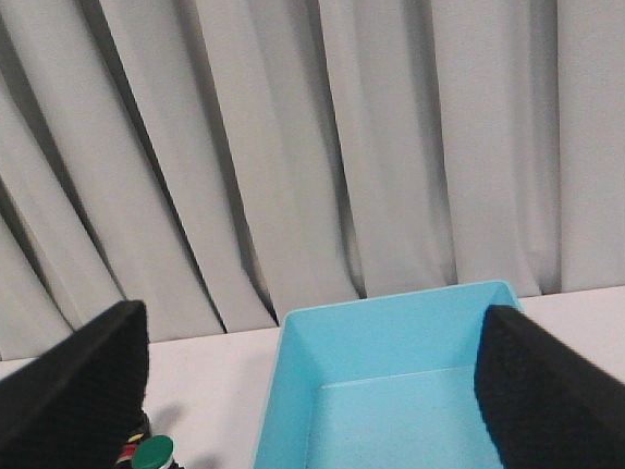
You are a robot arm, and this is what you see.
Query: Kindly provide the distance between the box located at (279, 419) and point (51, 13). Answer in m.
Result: 0.475 meters
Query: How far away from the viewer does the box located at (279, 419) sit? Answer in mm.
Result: 481 millimeters
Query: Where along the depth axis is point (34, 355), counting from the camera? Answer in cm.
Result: 82.9 centimeters
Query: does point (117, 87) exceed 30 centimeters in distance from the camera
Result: yes
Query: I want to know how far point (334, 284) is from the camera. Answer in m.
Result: 0.692 meters
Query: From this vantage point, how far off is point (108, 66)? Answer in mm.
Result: 607 millimeters
